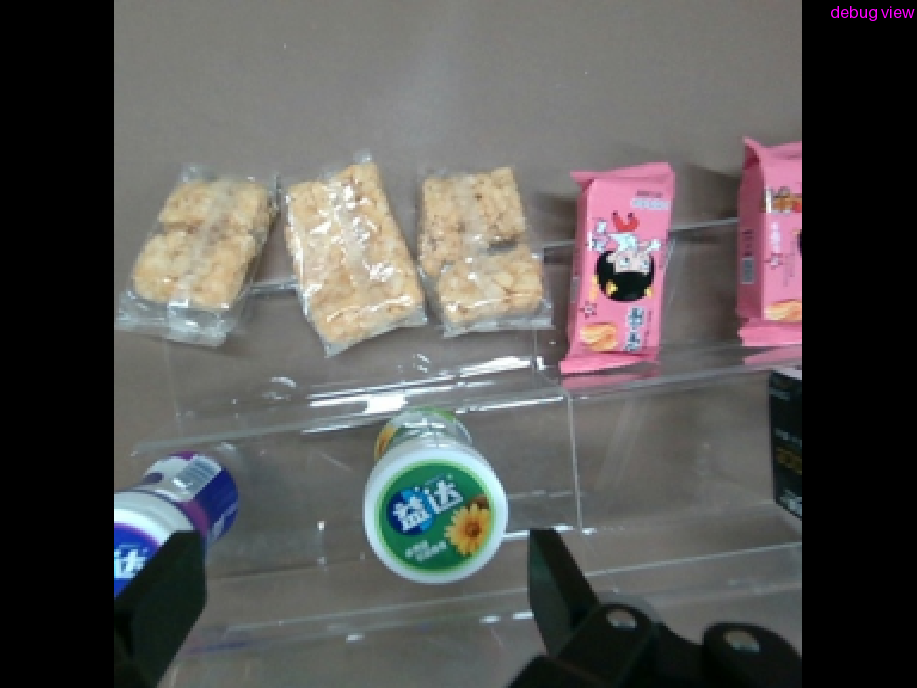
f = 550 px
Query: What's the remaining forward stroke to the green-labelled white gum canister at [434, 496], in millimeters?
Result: 53
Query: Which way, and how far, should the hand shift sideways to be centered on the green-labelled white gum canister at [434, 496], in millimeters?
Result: right by 20
